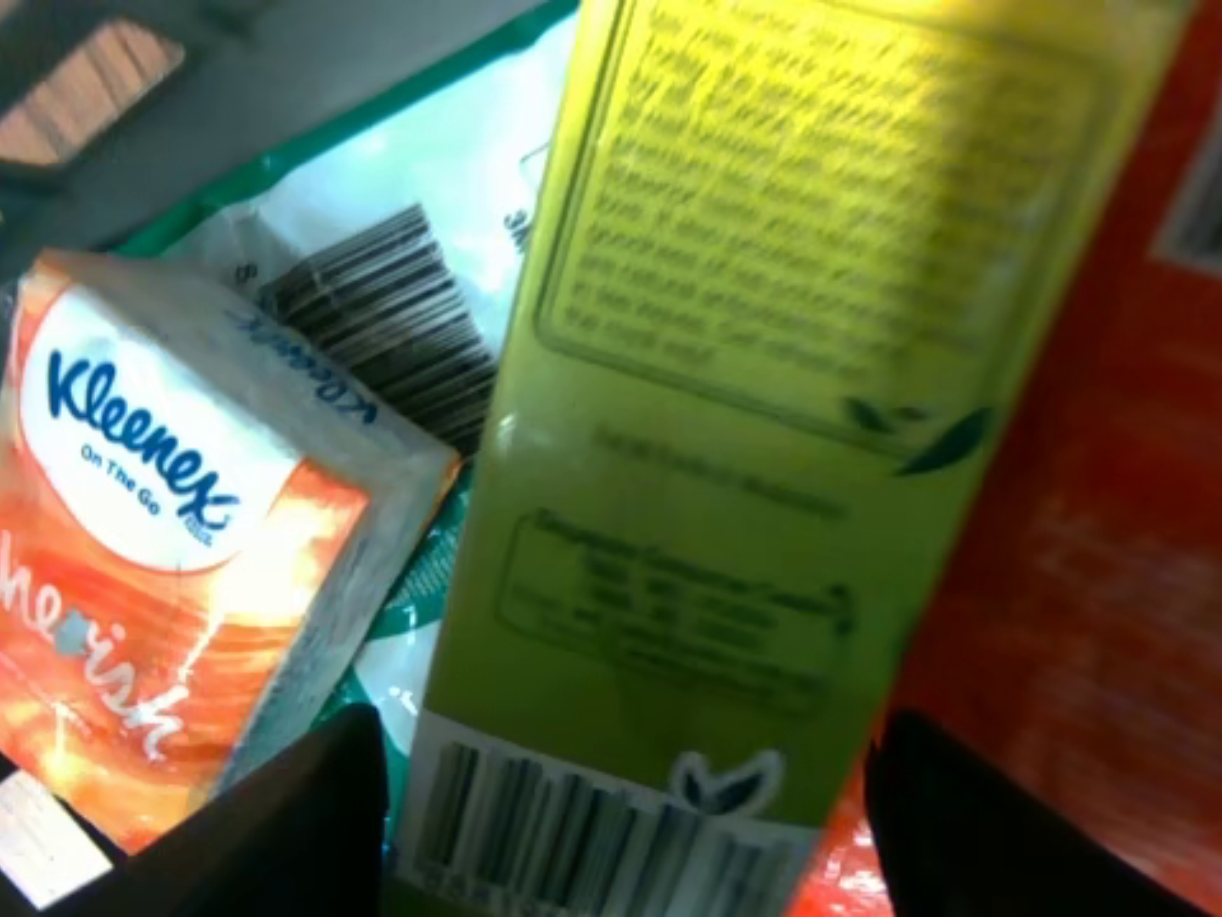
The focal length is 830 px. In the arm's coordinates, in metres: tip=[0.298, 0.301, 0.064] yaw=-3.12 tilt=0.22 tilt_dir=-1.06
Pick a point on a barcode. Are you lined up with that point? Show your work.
Barcode: at (370, 296)
Where the gripper would land: (614, 752)
Error right in the image ≈ -0.038 m
Error up in the image ≈ 0.049 m
Image right, in the arm's axes = (cos(yaw), sin(yaw)) = (cos(-3.12), sin(-3.12)) = (-1.000, -0.022)
Image up, in the arm's axes = (-sin(yaw), cos(yaw)) = (0.022, -1.000)
Move = error right × image right + error up × image up = -0.038 × (-1.000, -0.022) + 0.049 × (0.022, -1.000) = (0.039, -0.048) m
Goal = tip + move = (0.298, 0.301) + (0.039, -0.048) = (0.337, 0.253) m
Length of the move = √(0.039² + (-0.048)²) = 0.062 m
Lined up (within 0.02 m)? 0.062 ≥ 0.02, so no
